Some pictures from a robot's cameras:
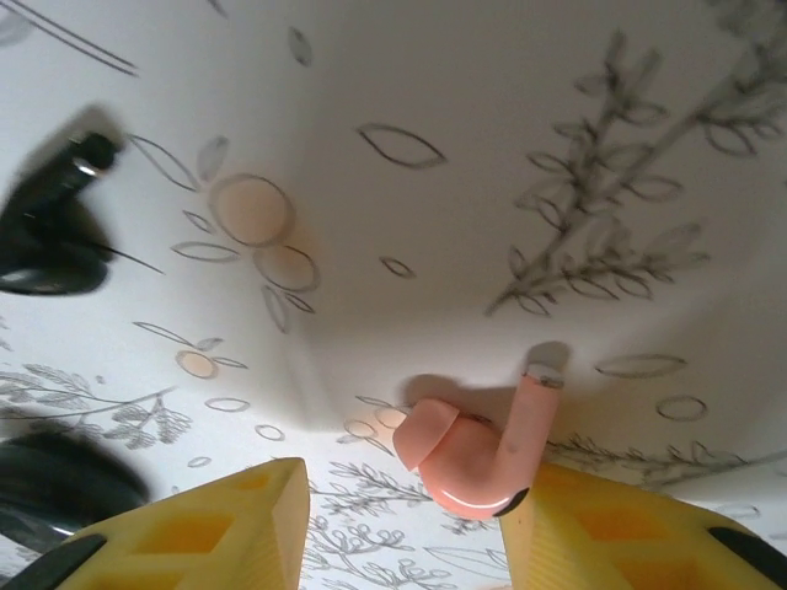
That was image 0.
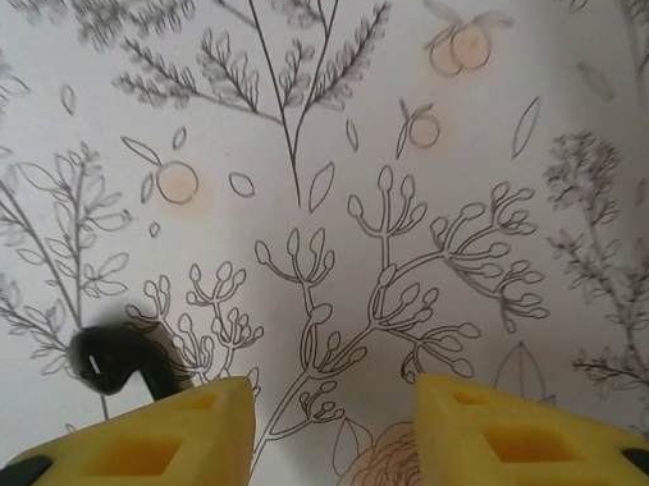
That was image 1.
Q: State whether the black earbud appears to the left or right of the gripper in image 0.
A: Left
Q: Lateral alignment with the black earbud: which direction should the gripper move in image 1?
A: Left
